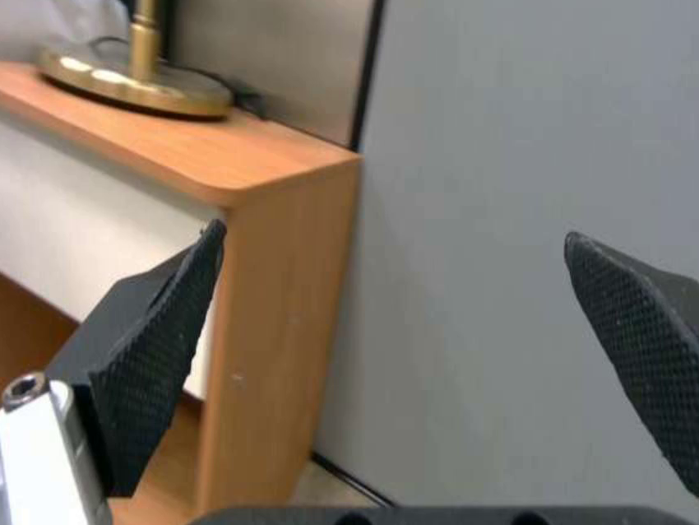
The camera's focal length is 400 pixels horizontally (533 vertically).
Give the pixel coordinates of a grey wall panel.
x=546, y=161
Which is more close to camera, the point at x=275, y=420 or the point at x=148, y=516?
The point at x=148, y=516
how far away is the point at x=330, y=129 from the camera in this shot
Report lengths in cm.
60.8 cm
